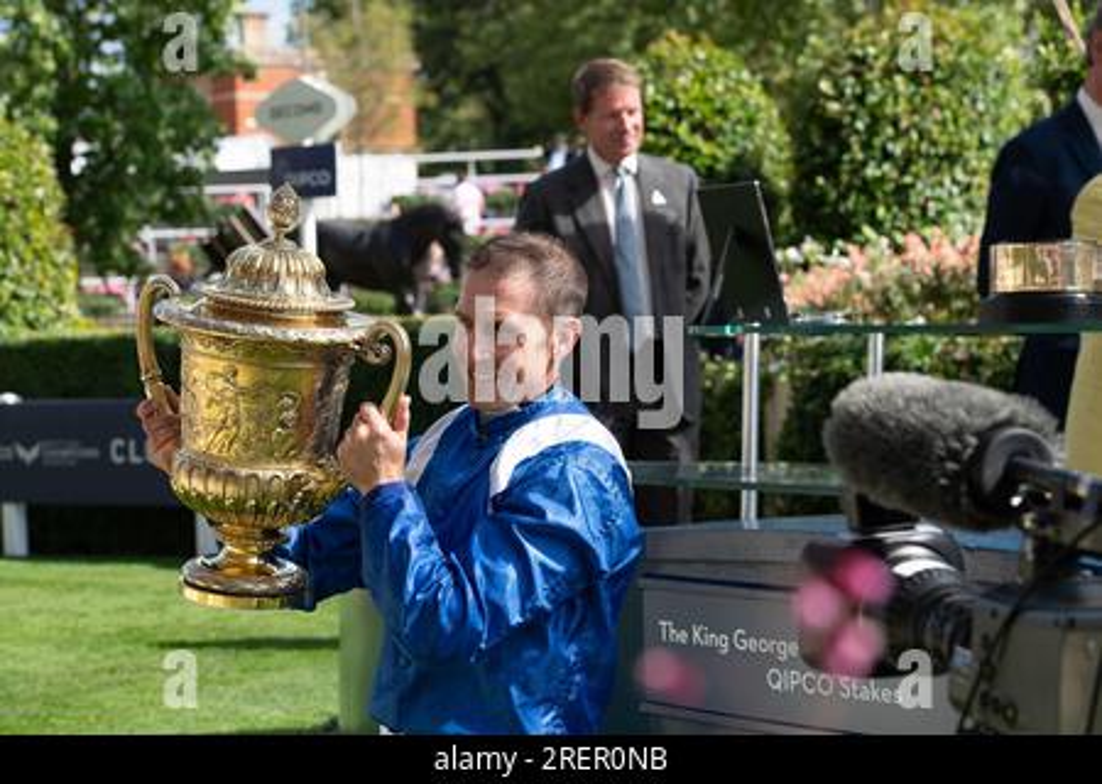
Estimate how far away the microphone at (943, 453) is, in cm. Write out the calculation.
Edges: (831, 402), (1059, 462)
True size across the line of sight ≈ 23.5 cm
Size in pixels = √((1059 − 831)² + (462 − 402)²) = 236 px
Focal length ≈ 2080 px
Distance = focal length × true size ÷ size in pixels = 2080 × 23.5 ÷ 236 = 207.1 cm
